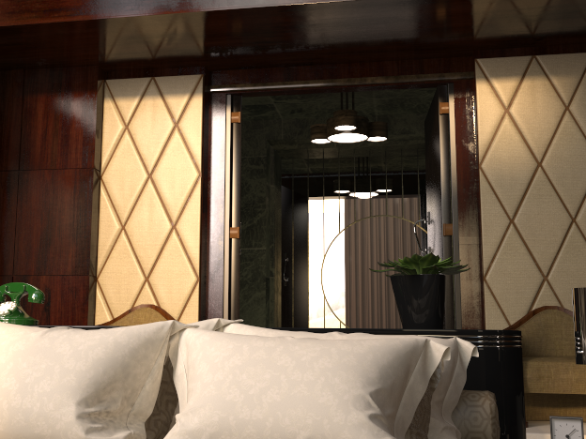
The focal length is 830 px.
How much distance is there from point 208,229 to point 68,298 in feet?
2.87

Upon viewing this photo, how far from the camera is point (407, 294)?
2274 mm

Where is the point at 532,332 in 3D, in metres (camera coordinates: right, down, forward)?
(1.15, 0.54, 4.13)

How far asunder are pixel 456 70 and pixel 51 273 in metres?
2.52

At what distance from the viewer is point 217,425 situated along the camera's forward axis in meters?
1.44

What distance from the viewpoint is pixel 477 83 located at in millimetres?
4518

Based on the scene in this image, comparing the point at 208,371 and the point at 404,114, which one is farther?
the point at 404,114

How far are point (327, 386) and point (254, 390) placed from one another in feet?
0.42

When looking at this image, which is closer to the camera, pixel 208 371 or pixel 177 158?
pixel 208 371

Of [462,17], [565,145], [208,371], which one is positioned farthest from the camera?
[565,145]

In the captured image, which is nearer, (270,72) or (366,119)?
(270,72)

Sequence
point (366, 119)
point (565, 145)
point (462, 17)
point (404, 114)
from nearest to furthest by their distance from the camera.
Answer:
1. point (462, 17)
2. point (565, 145)
3. point (366, 119)
4. point (404, 114)

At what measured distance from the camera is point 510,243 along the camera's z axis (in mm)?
4365

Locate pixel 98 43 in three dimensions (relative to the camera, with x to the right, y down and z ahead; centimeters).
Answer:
(-104, -95, 438)

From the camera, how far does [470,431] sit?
6.31ft

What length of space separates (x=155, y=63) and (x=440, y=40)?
5.20ft

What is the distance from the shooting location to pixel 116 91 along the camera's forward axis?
4.78 m

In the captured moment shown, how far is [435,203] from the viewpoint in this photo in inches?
193

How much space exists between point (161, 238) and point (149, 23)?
1197mm

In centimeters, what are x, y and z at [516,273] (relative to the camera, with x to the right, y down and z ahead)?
(112, 27, 434)

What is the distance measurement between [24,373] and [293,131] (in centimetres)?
483

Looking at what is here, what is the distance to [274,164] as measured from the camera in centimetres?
639

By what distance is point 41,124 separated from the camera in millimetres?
4715
